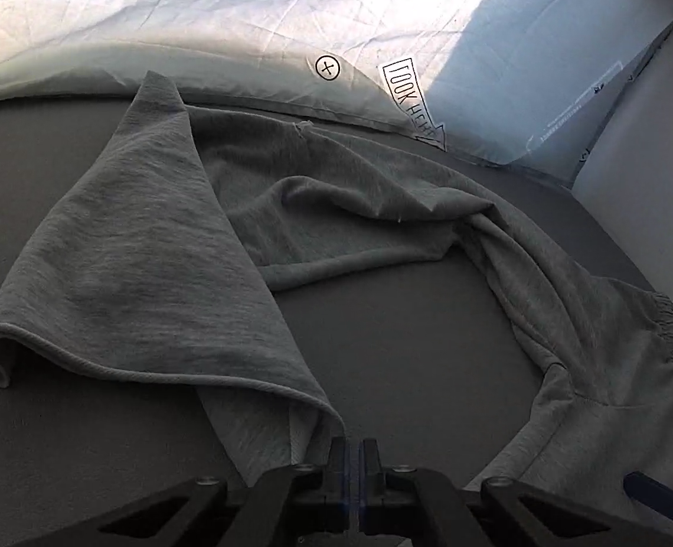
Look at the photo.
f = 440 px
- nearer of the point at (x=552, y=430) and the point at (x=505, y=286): The point at (x=552, y=430)
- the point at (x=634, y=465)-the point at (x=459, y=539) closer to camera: The point at (x=459, y=539)
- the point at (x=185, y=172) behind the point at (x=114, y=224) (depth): 0.04m
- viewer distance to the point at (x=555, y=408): 0.23m
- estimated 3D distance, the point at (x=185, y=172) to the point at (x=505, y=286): 0.24m
